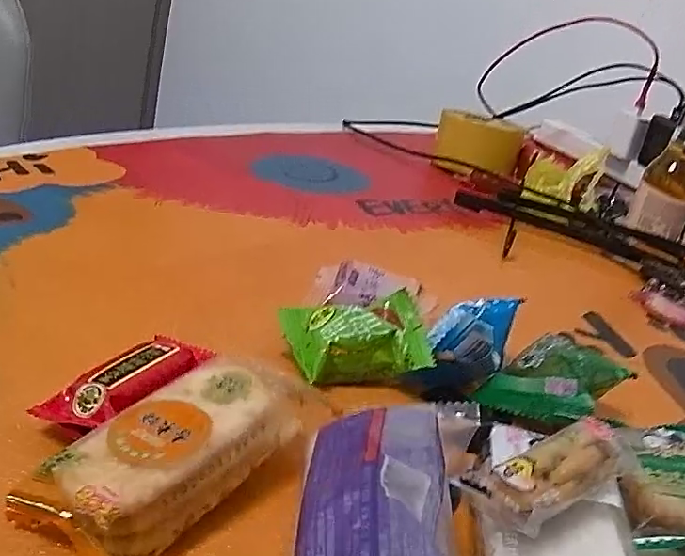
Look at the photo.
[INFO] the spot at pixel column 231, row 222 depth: 42.6 centimetres
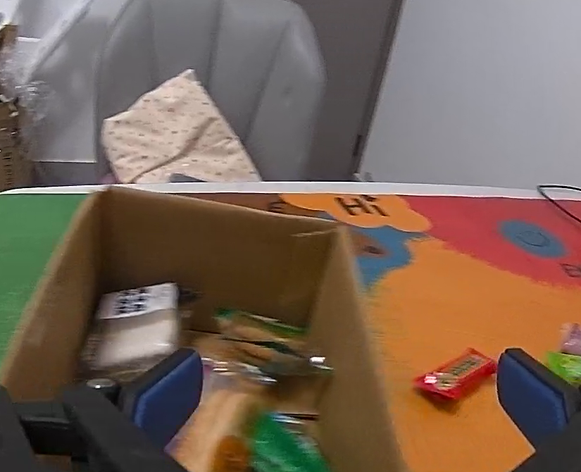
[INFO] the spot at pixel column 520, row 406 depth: 11.8 centimetres
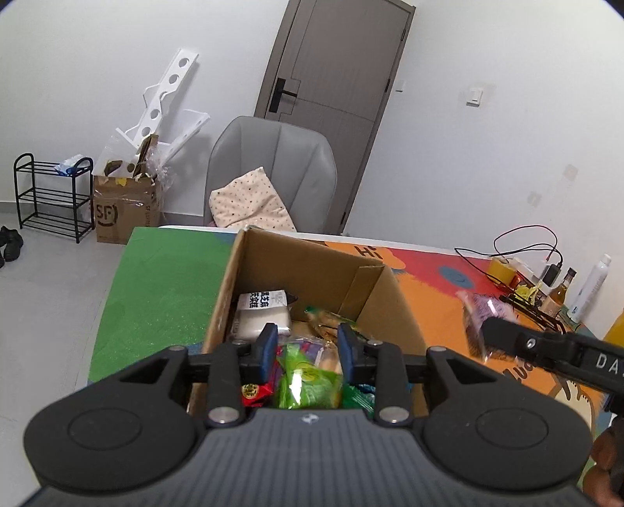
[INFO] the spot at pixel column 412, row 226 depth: 155.0 centimetres
